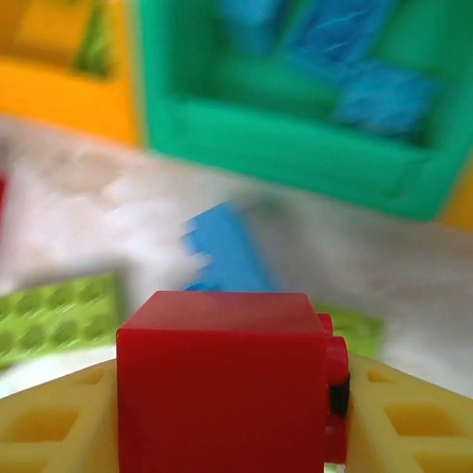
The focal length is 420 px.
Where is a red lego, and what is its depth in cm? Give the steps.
Pixel: (226, 376)
Edges: (117, 382), (347, 382)
Span in pixels = 347 - 117 = 230 px
True span ≈ 4.2 cm
Distance from the camera = focal length · true span / span in pixels = 420 · 4.2 / 230 = 7.7 cm
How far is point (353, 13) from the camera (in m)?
0.182
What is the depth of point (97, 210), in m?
0.215
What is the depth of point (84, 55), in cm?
21.7
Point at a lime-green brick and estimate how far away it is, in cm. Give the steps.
Pixel: (72, 315)
Edges: (46, 285), (60, 351)
Span in pixels = √((60 - 46)² + (351 - 285)²) = 67 px
True span ≈ 3.0 cm
Distance from the camera = focal length · true span / span in pixels = 420 · 3.0 / 67 = 18.8 cm
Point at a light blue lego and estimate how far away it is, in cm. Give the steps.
Pixel: (385, 99)
Edges: (345, 86), (427, 114)
Span in pixels = √((427 - 345)² + (114 - 86)²) = 87 px
True span ≈ 3.5 cm
Distance from the camera = focal length · true span / span in pixels = 420 · 3.5 / 87 = 16.9 cm
